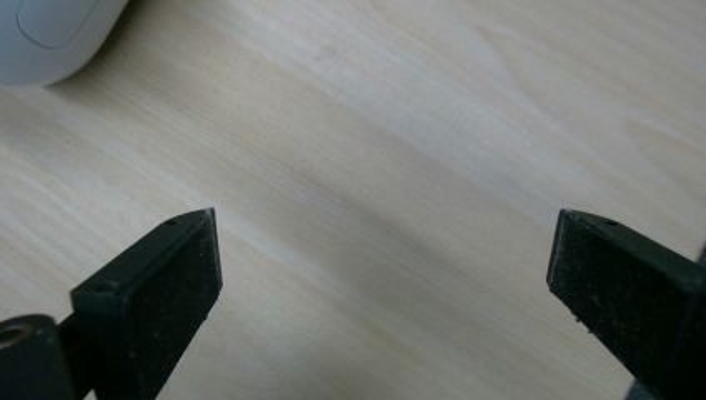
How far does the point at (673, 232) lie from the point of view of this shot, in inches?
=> 6.8 in
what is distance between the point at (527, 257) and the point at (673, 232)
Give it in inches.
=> 2.8 in
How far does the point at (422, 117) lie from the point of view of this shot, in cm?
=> 17.7 cm
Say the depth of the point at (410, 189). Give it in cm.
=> 17.4 cm
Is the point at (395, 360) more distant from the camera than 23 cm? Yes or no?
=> no
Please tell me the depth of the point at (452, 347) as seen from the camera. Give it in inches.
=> 6.6 in
